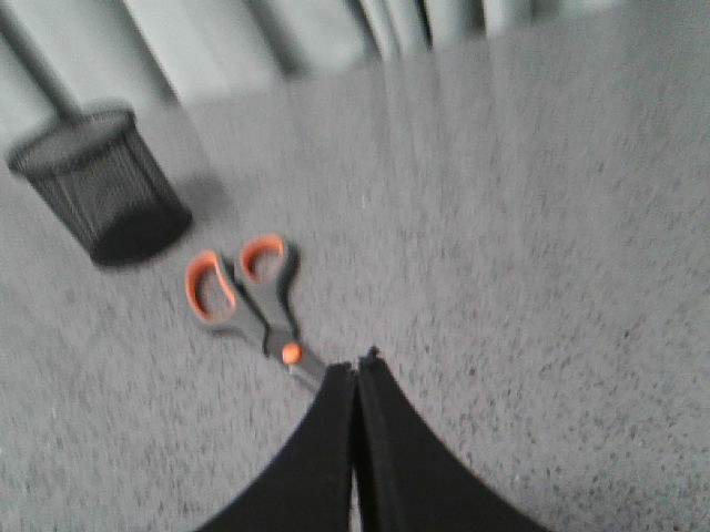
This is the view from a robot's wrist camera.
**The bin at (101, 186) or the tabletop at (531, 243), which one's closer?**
the tabletop

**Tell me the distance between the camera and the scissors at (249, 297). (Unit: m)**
0.336 meters

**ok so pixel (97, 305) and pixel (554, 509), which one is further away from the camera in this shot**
pixel (97, 305)

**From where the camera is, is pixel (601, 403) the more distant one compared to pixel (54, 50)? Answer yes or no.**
no

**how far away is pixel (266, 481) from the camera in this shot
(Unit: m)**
0.072 meters

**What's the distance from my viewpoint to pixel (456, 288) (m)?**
0.304 meters

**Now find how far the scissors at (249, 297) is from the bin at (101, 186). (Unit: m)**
0.138 meters

